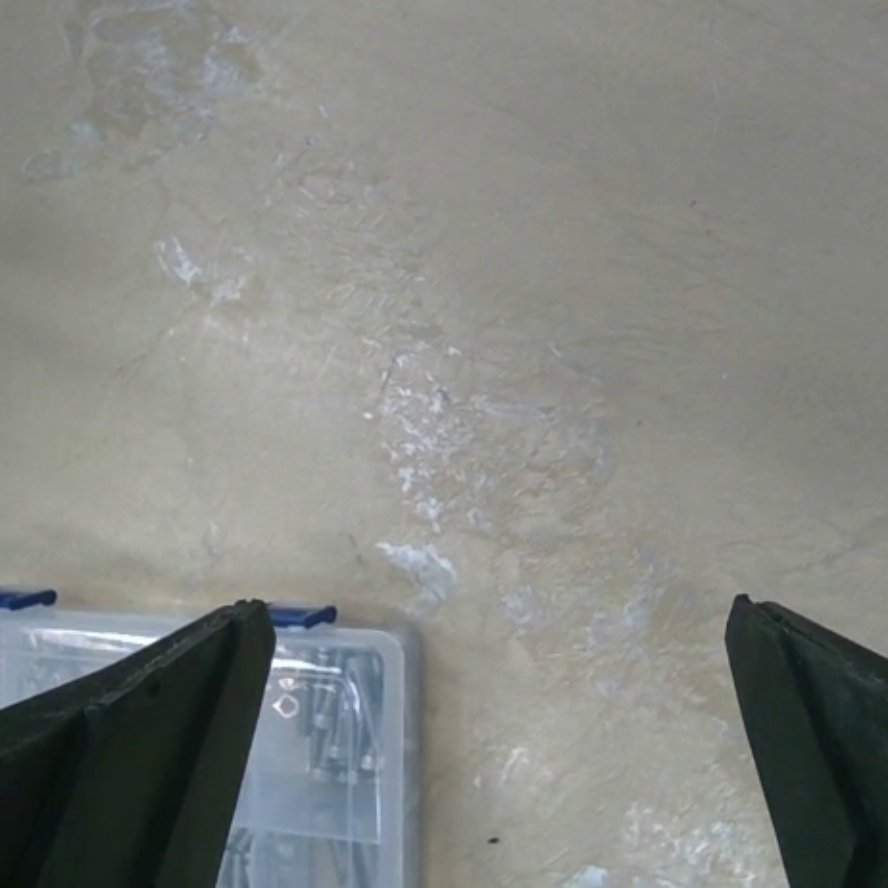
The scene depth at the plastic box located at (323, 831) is 27.4 cm.
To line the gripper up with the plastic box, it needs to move 5.9 cm left.
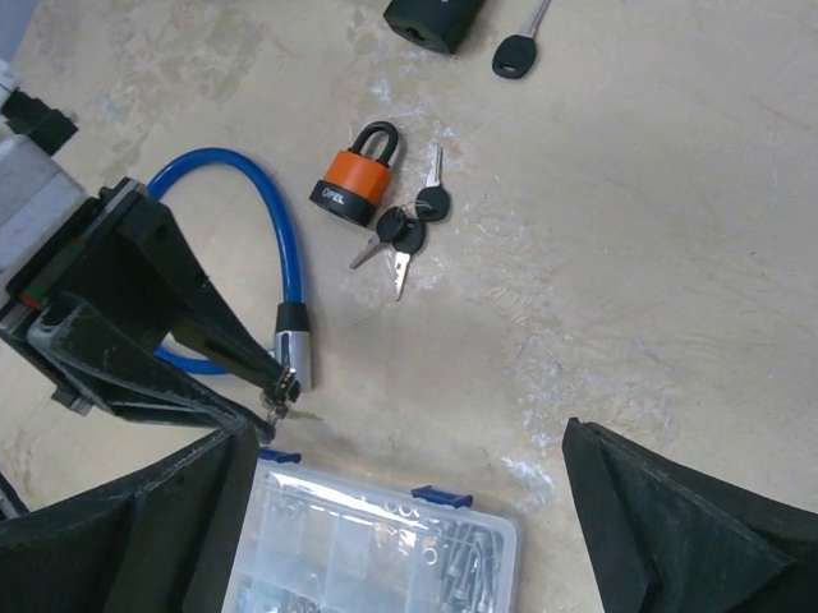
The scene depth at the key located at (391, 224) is 36.5 cm.
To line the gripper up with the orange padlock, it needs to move 4.0 cm left.
